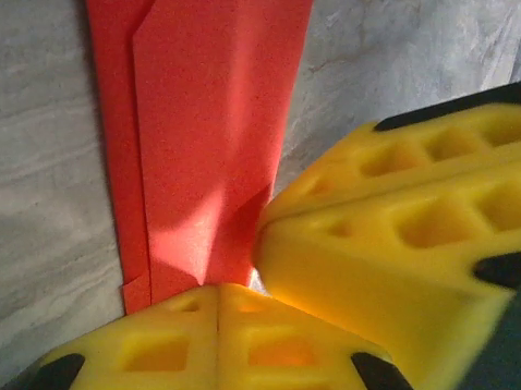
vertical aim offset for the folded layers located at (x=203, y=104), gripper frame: Up by 4.7 centimeters.
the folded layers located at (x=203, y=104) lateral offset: Left by 0.2 centimeters.
